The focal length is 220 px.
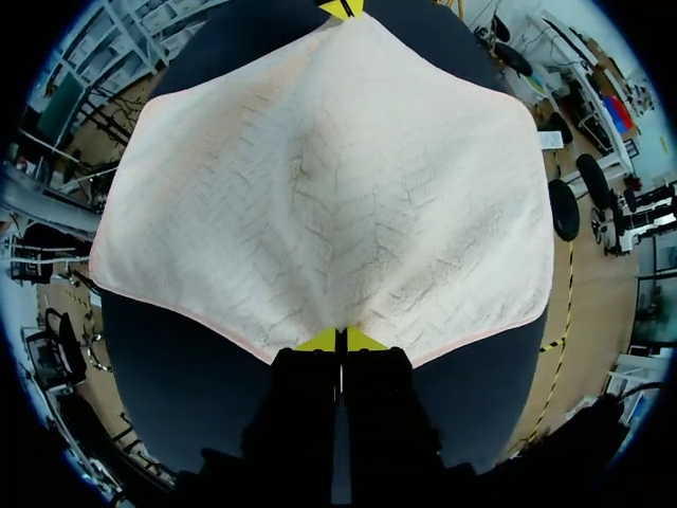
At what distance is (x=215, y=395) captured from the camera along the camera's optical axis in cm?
19.4

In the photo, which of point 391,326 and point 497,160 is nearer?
point 391,326

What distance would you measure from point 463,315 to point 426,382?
0.279 feet

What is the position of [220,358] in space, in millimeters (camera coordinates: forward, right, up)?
(200, -137, -120)

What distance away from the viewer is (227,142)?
18.5cm

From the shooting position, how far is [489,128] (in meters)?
0.221

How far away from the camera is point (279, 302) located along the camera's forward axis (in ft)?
0.597

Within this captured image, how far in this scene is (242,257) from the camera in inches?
7.18

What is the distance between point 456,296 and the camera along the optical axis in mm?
187

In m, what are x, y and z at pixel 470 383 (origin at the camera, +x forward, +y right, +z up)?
(0.201, 0.151, -0.159)

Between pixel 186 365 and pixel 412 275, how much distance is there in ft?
0.917

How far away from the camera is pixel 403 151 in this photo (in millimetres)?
190

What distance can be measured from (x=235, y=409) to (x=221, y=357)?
0.071 m

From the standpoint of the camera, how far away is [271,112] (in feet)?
0.611

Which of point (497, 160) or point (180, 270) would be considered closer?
point (180, 270)

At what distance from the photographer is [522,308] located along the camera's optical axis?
0.646ft

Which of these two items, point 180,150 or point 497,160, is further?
point 497,160

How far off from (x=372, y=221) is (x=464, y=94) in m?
0.249

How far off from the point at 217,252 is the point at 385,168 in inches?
6.71

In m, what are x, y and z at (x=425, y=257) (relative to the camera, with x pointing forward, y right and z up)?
(0.186, 0.072, -0.006)
